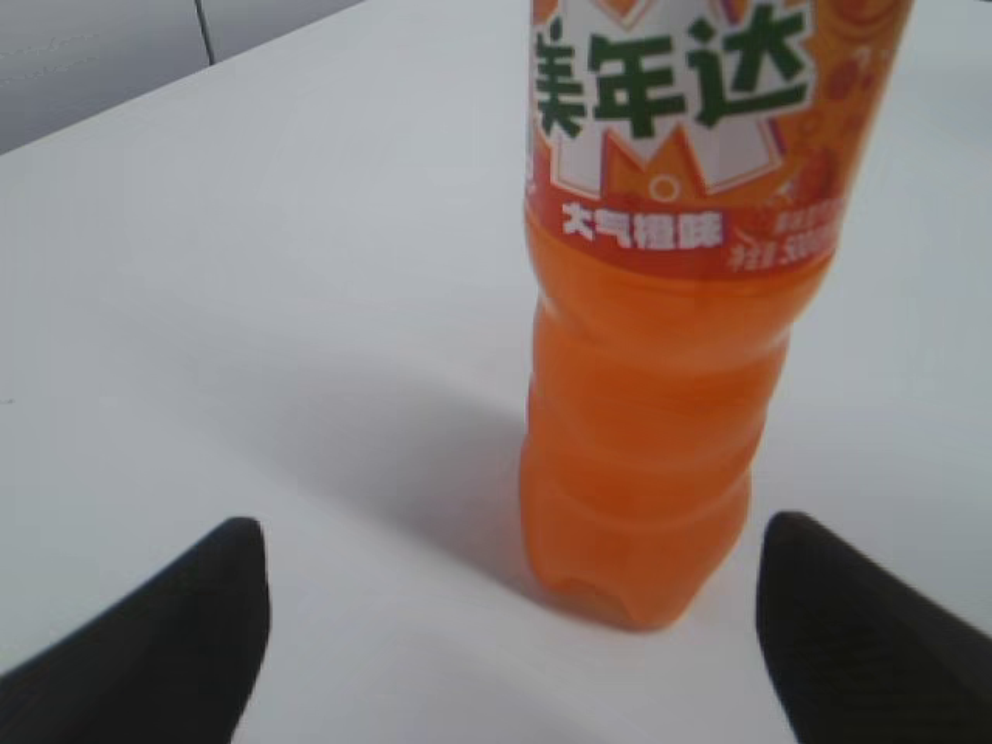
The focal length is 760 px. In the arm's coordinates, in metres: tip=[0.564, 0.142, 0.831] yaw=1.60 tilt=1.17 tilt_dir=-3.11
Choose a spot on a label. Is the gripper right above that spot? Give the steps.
Label: pixel (701, 124)
Spot straight below the gripper: (513, 718)
Offset right in the image ≈ 0.027 m
Offset up in the image ≈ 0.038 m
Image right, in the arm's axes = (cos(yaw), sin(yaw)) = (cos(1.60), sin(1.60)) = (-0.029, 1.000)
Image up, in the arm's axes = (-sin(yaw), cos(yaw)) = (-1.000, -0.029)
Move = offset right × image right + offset up × image up = 0.027 × (-0.029, 1.000) + 0.038 × (-1.000, -0.029) = (-0.039, 0.026) m
Target = tip + move = (0.564, 0.142) + (-0.039, 0.026) = (0.525, 0.168) m
Distance to move = √((-0.039)² + 0.026²) = 0.047 m
Lined up (within 0.02 m)? 0.047 ≥ 0.02, so no
